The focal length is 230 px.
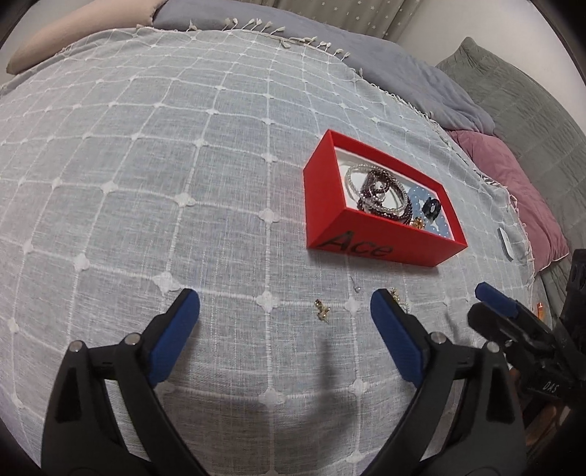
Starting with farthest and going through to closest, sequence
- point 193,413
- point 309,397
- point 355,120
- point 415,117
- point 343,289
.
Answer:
point 415,117
point 355,120
point 343,289
point 309,397
point 193,413

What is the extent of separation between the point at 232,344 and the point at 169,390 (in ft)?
0.18

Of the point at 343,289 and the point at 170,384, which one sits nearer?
the point at 170,384

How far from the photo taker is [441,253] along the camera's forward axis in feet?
0.65

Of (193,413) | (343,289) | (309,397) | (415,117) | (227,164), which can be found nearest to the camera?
(193,413)

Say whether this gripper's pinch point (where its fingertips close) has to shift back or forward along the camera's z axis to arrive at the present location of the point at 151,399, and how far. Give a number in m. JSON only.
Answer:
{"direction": "back", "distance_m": 0.089}

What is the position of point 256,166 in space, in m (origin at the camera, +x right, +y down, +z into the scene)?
(-0.026, -0.062, 0.210)

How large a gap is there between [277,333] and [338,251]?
87 mm

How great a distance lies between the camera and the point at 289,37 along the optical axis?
45.5 cm

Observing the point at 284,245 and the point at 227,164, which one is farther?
the point at 227,164

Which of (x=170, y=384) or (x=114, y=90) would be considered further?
(x=114, y=90)

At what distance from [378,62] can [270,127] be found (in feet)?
2.84

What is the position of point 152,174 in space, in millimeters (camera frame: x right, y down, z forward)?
(-115, -50, 169)

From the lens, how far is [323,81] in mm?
418

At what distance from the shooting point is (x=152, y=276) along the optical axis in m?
0.13

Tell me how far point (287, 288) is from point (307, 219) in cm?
6.4

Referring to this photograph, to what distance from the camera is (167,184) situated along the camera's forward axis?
0.559ft

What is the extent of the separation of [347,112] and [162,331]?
1.347ft

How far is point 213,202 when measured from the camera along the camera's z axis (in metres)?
0.18

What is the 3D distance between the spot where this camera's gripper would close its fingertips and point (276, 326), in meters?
0.04

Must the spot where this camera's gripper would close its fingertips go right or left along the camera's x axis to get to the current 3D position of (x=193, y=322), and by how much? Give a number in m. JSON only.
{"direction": "left", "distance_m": 0.048}

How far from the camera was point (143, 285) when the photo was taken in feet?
0.41

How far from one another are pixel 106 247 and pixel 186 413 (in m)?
0.13

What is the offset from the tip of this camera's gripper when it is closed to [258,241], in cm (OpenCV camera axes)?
(-1.9, -2.6, 4.4)

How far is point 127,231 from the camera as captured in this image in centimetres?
13.9

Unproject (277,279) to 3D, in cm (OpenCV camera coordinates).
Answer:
(-0.5, 3.6, 16.4)

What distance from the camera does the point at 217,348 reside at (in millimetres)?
125
